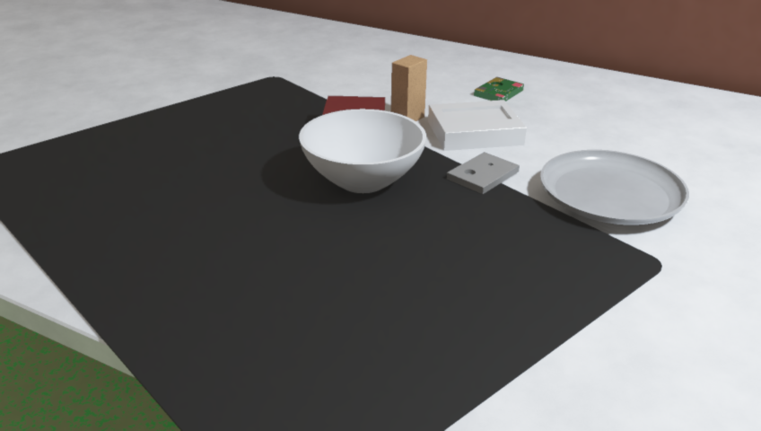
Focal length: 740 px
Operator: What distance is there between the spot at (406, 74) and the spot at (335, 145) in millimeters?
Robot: 146 mm.
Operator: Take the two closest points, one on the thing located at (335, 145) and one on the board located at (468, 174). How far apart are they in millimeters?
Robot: 43 mm.
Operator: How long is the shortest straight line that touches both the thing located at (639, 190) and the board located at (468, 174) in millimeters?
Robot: 30 mm.
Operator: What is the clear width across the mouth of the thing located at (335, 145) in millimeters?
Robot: 127 mm.
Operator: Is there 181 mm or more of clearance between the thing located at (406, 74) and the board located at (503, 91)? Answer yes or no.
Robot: No.
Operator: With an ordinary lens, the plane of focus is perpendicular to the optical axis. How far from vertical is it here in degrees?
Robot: 32°.
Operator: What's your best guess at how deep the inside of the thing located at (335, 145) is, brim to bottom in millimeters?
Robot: 52 mm.
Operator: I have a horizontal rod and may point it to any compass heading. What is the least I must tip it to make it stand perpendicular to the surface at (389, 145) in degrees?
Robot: 40°.
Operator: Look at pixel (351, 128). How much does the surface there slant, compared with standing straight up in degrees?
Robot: 29°.
